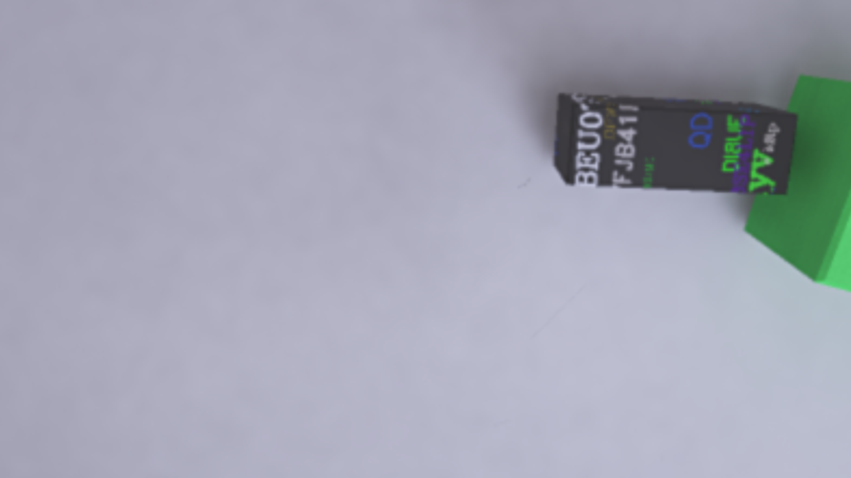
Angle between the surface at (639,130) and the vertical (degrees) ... 90 deg
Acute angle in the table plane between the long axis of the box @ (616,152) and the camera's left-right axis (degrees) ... 2 deg
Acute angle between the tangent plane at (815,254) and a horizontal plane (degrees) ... 89 deg
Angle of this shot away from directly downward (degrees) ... 15 deg
